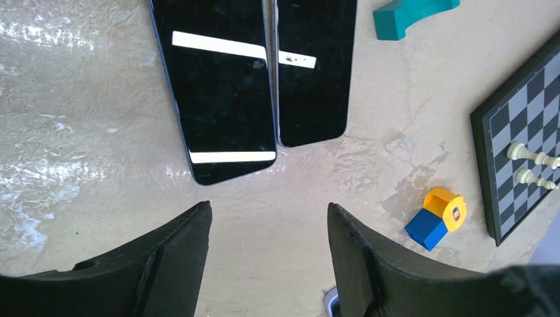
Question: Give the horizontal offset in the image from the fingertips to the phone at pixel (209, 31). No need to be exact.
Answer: Left 40 mm

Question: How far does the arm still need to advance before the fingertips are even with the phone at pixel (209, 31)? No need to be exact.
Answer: Approximately 103 mm

